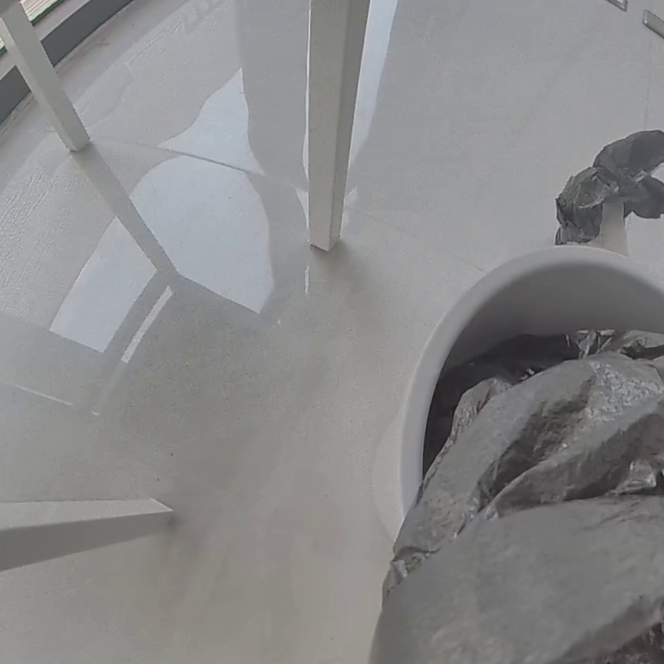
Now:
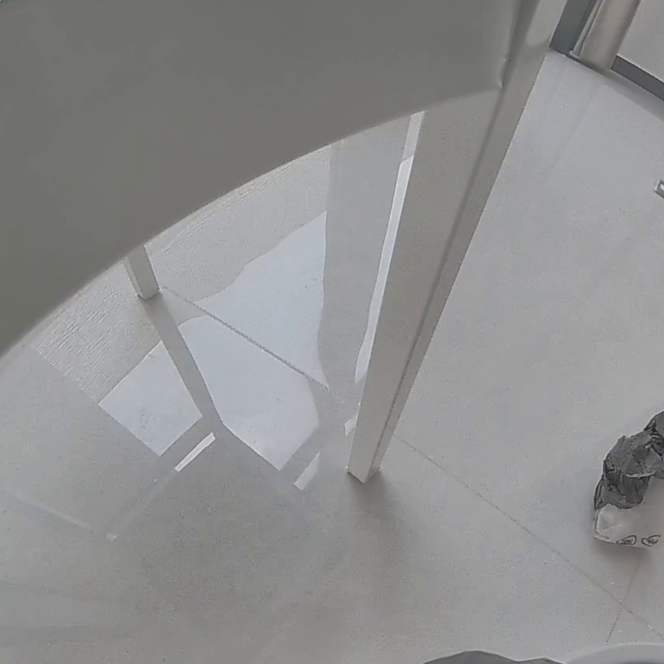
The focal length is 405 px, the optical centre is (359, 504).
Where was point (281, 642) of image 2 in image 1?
[279, 408]
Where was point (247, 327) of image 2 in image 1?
[186, 146]
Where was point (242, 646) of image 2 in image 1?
[243, 420]
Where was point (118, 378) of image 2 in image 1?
[70, 223]
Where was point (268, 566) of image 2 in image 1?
[252, 342]
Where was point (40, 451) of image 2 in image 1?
[10, 311]
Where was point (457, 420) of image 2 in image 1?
[408, 187]
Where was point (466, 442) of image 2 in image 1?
[420, 205]
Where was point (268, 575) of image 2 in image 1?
[254, 349]
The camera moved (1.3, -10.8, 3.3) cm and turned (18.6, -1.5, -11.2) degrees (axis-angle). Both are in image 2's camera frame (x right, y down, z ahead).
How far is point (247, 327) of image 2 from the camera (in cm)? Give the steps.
Same point in image 1: (186, 146)
Lens distortion: too large to triangulate
Estimated depth ~ 45.2 cm
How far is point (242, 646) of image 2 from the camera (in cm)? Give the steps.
Same point in image 1: (243, 420)
Lens distortion: too large to triangulate
Estimated depth ~ 35.9 cm
